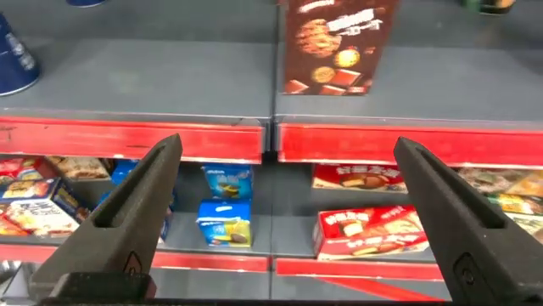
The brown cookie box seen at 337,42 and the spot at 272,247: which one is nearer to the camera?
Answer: the brown cookie box seen at 337,42
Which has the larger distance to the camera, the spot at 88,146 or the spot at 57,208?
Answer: the spot at 57,208
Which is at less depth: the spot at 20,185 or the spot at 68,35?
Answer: the spot at 68,35
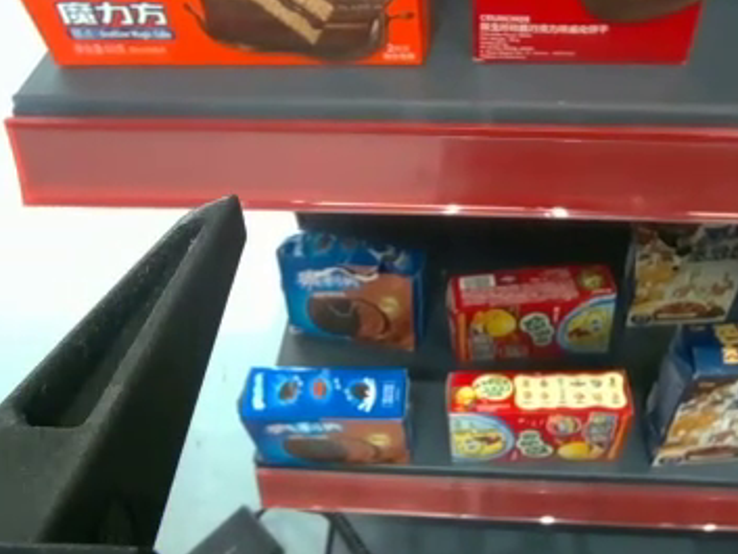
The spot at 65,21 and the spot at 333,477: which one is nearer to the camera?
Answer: the spot at 65,21
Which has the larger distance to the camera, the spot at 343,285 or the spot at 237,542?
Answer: the spot at 237,542
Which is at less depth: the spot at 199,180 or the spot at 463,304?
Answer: the spot at 199,180
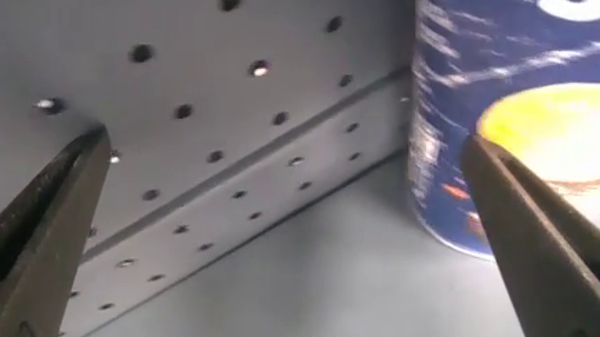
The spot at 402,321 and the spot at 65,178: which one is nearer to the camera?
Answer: the spot at 65,178
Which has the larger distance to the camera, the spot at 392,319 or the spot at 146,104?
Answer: the spot at 392,319
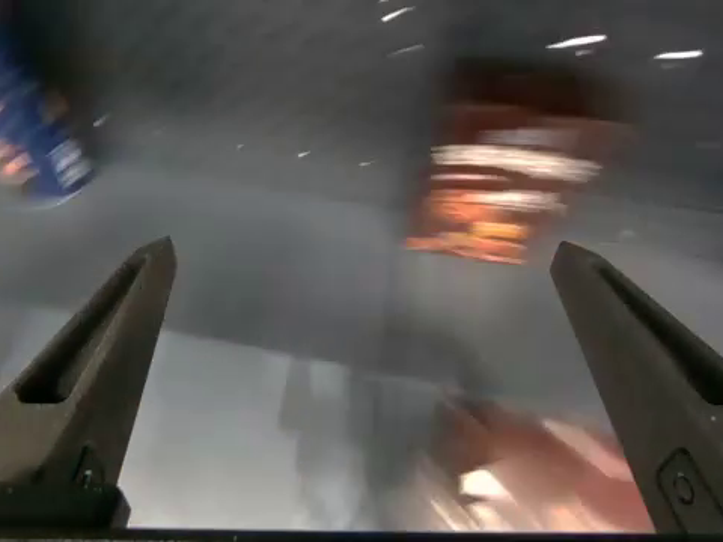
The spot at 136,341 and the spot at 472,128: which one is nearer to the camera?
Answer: the spot at 136,341
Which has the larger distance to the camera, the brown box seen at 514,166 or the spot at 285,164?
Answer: the spot at 285,164
